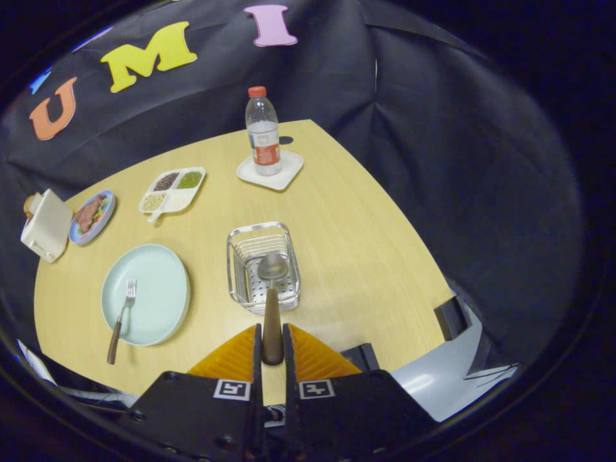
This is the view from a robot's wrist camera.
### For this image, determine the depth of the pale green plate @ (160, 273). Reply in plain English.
The pale green plate @ (160, 273) appears at a camera distance of 11.2in.

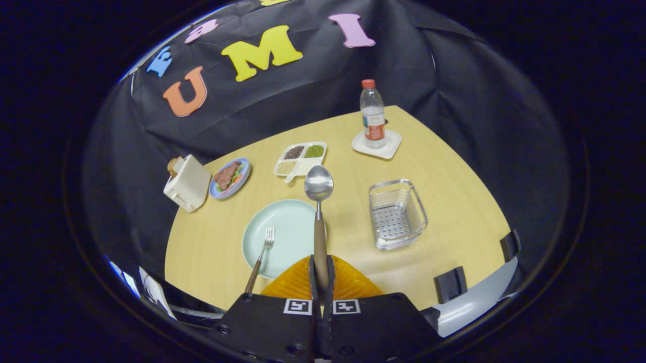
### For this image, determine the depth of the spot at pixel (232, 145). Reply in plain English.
The spot at pixel (232, 145) appears at a camera distance of 31.6in.

